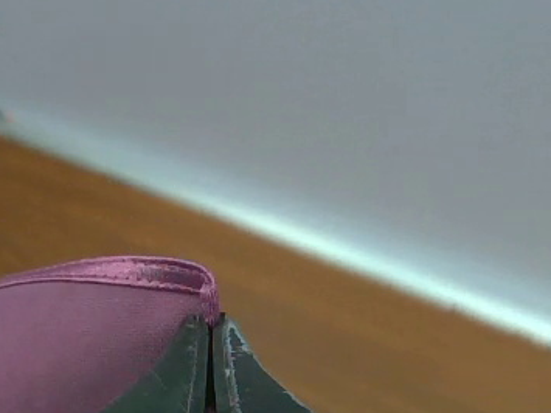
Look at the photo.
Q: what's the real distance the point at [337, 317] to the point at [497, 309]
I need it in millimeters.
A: They're about 146 millimeters apart.
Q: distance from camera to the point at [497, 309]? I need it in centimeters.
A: Somewhere near 57.6 centimeters.
